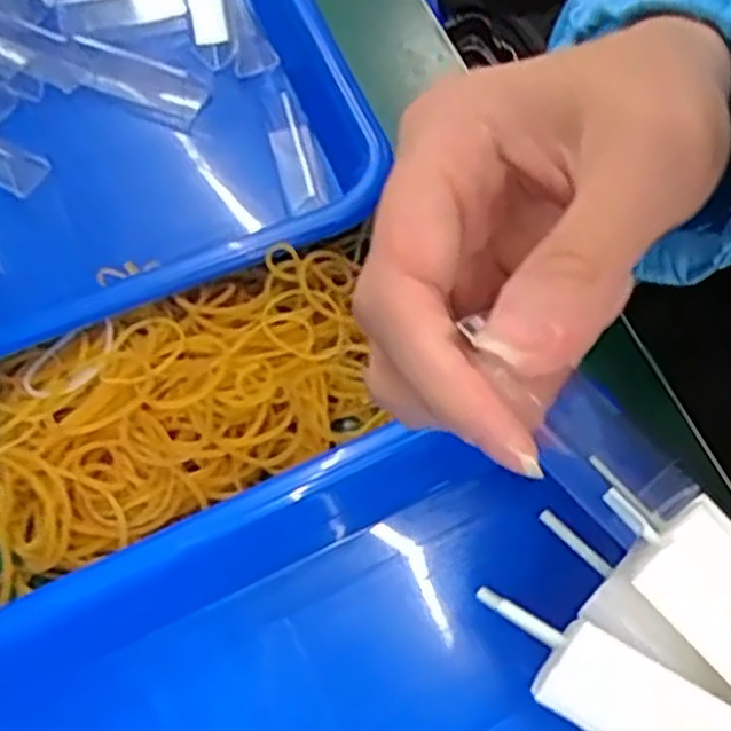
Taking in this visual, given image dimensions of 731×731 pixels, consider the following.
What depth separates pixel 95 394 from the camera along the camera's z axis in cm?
29.2

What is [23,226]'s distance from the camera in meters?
0.369

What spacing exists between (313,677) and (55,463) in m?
0.108

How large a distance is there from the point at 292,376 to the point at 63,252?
0.119 metres

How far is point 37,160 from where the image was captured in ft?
1.237

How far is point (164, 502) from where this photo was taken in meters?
0.280

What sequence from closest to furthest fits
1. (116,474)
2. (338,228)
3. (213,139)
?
(116,474)
(338,228)
(213,139)

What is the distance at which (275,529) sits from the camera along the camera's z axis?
268 millimetres

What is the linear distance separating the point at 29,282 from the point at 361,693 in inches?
8.11

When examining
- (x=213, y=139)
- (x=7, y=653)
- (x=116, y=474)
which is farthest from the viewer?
(x=213, y=139)

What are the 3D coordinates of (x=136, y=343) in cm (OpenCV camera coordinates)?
(-7.7, -0.6, 31.7)

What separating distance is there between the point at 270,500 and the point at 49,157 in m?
0.194

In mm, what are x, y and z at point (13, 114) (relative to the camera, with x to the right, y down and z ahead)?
(-140, -99, 396)

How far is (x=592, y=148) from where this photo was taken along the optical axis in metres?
0.178

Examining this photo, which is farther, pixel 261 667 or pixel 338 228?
pixel 338 228

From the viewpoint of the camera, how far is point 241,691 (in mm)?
262

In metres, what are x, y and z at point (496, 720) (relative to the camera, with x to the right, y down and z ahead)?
(0.040, 0.109, 0.248)

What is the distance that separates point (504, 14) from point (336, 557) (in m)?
0.610

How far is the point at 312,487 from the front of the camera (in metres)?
0.267

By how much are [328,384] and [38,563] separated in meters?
0.111

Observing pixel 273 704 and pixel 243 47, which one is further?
pixel 243 47

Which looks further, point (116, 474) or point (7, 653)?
point (116, 474)

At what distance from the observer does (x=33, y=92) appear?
39.7 cm
